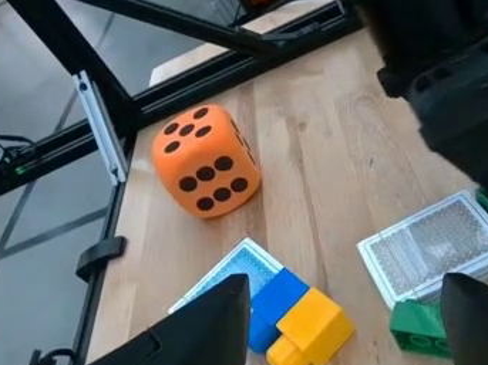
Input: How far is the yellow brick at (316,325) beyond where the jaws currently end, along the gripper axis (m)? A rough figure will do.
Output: 0.16
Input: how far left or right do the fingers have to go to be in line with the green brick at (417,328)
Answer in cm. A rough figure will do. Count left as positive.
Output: -6
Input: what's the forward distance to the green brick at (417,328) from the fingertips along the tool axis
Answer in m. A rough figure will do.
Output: 0.13
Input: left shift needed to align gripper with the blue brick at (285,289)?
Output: yes
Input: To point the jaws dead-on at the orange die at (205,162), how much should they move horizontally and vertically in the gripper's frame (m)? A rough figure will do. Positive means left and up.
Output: 0.10, -0.05
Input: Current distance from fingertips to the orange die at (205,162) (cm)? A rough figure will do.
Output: 32
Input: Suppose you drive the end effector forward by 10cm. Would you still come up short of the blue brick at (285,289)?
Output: yes
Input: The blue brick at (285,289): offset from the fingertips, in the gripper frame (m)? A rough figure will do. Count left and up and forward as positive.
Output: 0.02, -0.11, 0.19
